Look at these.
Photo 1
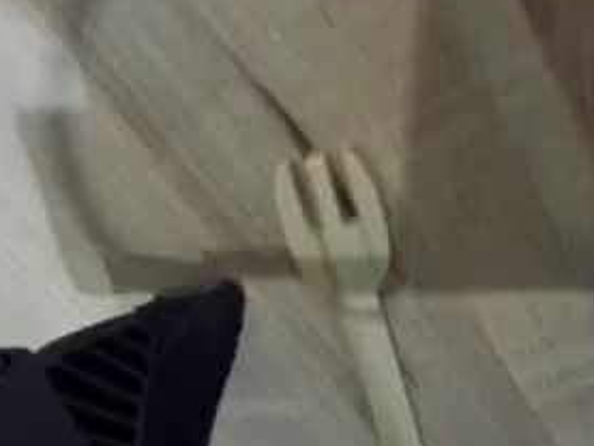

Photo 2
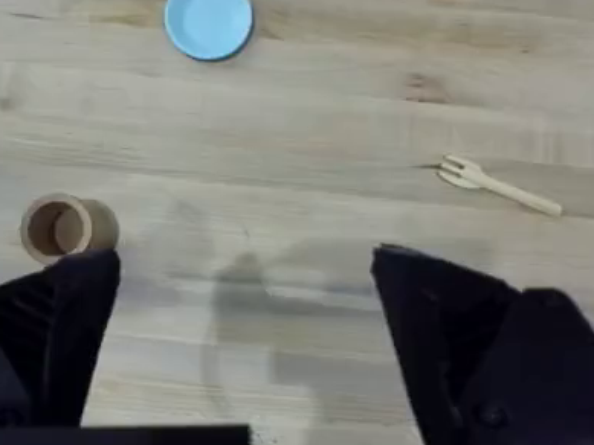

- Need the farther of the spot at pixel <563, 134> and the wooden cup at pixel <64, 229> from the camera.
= spot at pixel <563, 134>
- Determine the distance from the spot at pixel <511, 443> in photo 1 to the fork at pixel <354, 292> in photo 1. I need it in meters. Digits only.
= 0.075
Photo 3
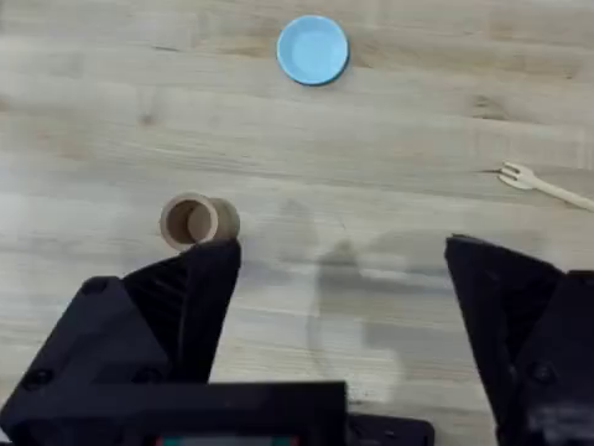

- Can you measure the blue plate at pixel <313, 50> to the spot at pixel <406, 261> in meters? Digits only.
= 0.257
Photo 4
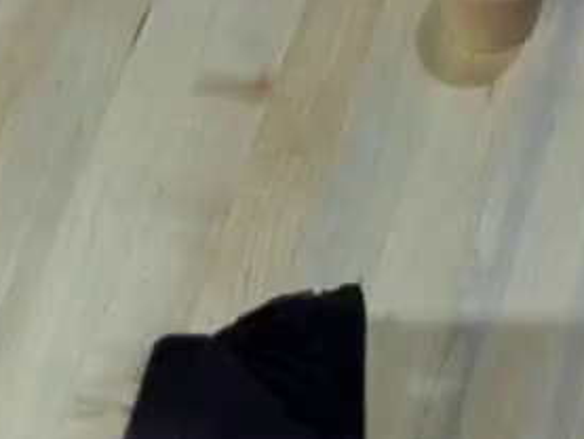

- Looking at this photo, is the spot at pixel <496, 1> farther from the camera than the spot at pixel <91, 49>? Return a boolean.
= false
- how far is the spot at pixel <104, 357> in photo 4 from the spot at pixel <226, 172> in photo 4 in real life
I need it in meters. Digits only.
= 0.123
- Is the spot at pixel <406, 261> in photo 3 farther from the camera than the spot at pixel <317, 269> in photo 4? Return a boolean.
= true
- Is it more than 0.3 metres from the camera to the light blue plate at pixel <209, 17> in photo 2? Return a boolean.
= true
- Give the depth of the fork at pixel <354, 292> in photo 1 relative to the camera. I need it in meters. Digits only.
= 0.200
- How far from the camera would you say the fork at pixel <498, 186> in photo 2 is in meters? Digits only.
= 0.518
